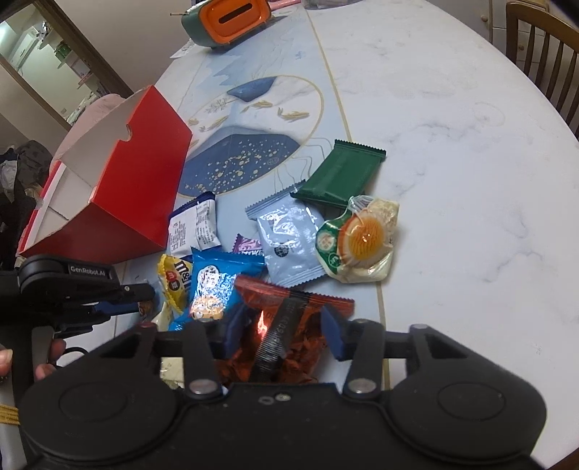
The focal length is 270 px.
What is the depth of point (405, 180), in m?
0.212
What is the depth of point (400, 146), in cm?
22.9
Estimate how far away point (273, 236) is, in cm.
21.2
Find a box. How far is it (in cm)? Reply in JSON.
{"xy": [109, 193], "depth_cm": 21.2}
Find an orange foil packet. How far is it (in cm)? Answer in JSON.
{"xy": [282, 346], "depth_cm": 12.2}
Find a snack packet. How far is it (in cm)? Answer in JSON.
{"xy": [354, 248], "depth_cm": 17.2}
